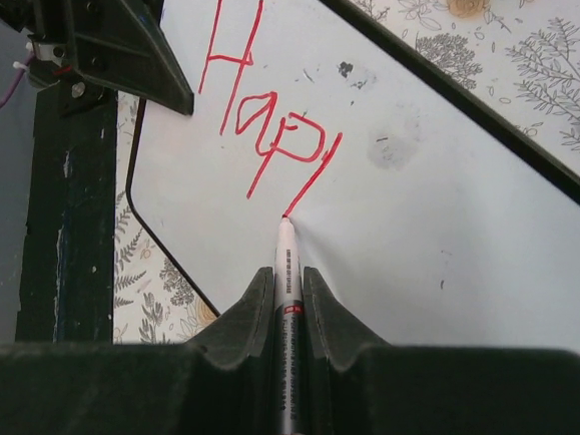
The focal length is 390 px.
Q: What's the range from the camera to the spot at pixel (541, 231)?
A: roughly 0.125 m
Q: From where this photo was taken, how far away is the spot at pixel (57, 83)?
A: roughly 0.481 m
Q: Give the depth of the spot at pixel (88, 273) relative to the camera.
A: roughly 0.379 m
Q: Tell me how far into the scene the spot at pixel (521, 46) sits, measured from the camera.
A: roughly 0.284 m
